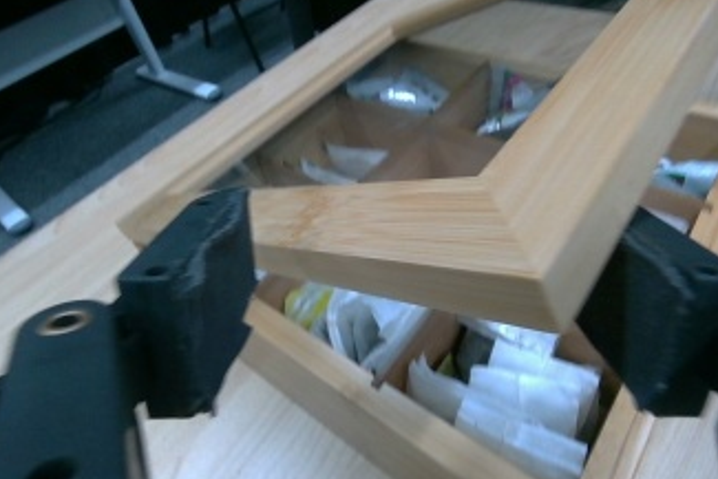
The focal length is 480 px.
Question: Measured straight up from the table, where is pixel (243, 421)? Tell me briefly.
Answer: It's 0.000 m up.

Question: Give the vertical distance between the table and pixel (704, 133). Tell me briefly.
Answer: It's 0.064 m up.

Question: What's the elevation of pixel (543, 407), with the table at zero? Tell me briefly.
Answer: Its height is 0.054 m.

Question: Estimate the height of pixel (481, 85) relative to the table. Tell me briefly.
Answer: It's 0.070 m up.

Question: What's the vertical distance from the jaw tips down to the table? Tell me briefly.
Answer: The tips are 0.148 m up.

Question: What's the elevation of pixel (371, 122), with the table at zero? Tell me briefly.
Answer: It's 0.064 m up.

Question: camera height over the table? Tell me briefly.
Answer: It's 0.231 m up.

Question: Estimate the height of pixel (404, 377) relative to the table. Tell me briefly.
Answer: Its height is 0.065 m.

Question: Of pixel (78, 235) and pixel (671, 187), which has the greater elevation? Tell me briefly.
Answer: It's pixel (671, 187).

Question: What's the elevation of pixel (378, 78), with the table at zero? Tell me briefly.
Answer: It's 0.068 m up.

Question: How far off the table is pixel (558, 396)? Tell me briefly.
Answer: It's 0.055 m up.

